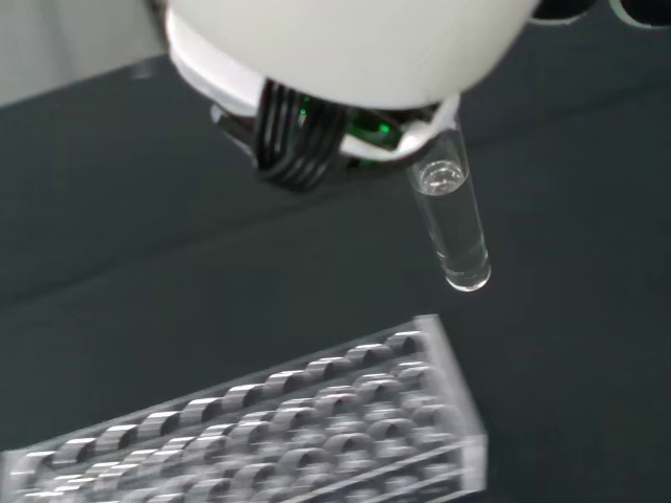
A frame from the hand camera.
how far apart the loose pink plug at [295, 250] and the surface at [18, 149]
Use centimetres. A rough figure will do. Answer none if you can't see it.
none
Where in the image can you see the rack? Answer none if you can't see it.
[261, 430]
